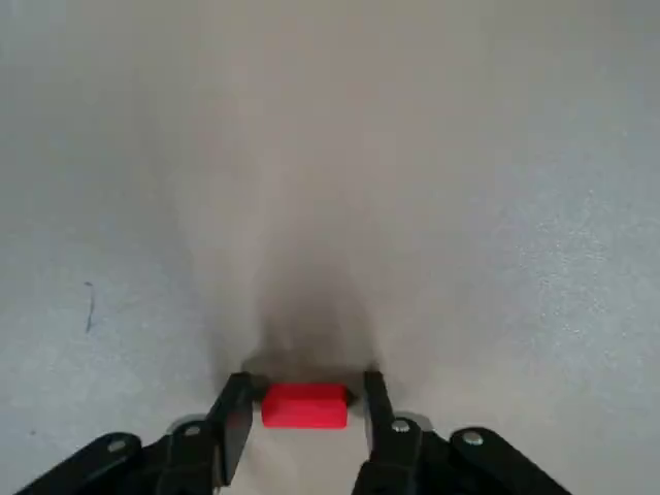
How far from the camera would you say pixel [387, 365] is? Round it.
6 inches
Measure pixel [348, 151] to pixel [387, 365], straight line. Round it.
3 inches
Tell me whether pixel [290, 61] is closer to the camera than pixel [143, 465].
No
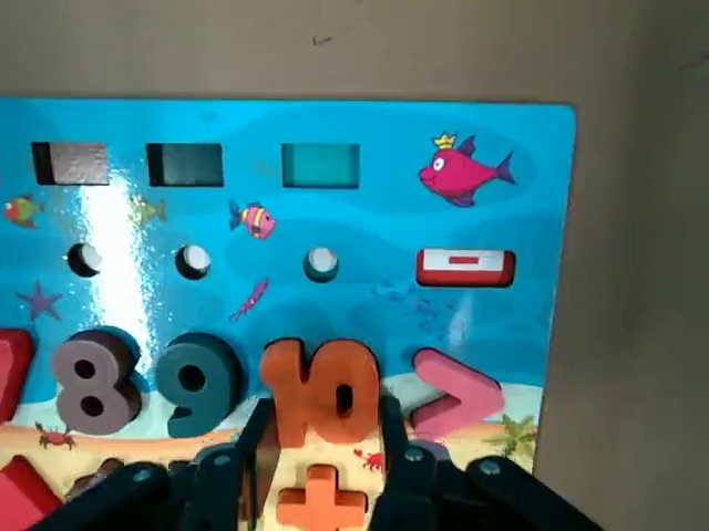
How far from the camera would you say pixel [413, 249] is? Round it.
6 inches
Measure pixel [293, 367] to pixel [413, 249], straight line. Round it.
2 inches
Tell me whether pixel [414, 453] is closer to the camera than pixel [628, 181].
Yes
